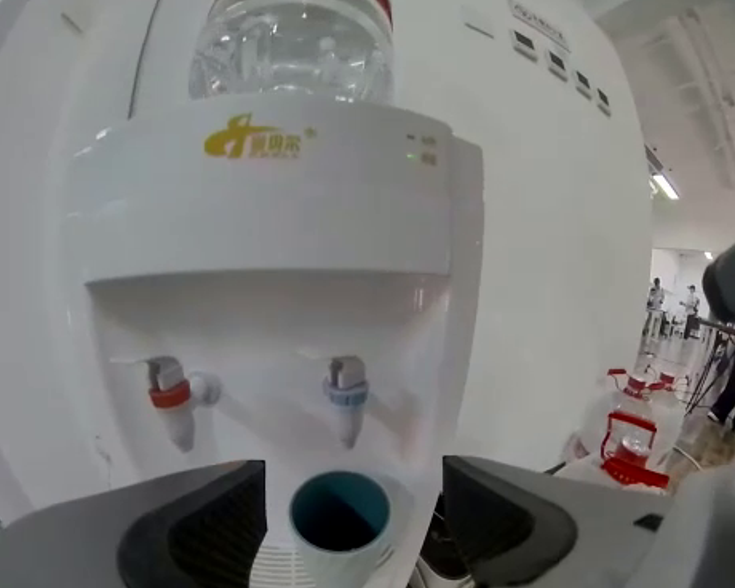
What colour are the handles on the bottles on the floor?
The handles are red.
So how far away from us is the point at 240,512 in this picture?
The depth of the point at 240,512 is 2.0 inches.
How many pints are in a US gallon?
8 pints
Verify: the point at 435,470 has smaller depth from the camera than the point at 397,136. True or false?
False.
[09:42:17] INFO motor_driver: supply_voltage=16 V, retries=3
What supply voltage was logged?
The logged supply voltage was 16 V.
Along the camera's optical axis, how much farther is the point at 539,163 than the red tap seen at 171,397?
How much farther the point at 539,163 is than the red tap seen at 171,397 from the camera: 16.0 inches.
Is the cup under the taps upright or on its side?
Upright
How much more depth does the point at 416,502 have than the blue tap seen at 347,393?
In this image, the point at 416,502 is behind the blue tap seen at 347,393 by roughly 2.0 inches.
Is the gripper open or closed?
It's open
